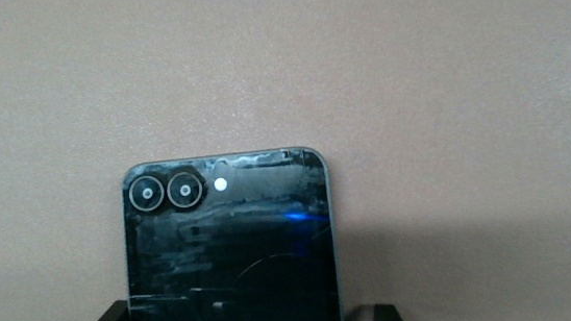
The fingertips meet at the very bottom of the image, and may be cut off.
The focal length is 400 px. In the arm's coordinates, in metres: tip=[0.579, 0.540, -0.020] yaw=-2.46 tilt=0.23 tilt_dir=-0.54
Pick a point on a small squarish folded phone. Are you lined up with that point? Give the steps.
Small squarish folded phone: at (231, 280)
Spot straight below the gripper: (258, 313)
Offset right in the picture ≈ -0.004 m
Offset up in the picture ≈ 0.019 m
Picture right, in the arm's axes = (cos(yaw), sin(yaw)) = (cos(-2.46), sin(-2.46)) = (-0.777, -0.630)
Picture up, in the arm's axes = (-sin(yaw), cos(yaw)) = (0.630, -0.777)
Move = offset right * picture right + offset up * picture up = -0.004 * (-0.777, -0.630) + 0.019 * (0.630, -0.777) = (0.015, -0.012) m
Target = tip + move = (0.579, 0.540) + (0.015, -0.012) = (0.594, 0.528) m
Length of the move = sqrt(0.015^2 + (-0.012)^2) = 0.019 m
Lined up (within 0.02 m)? 0.019 < 0.02, so yes
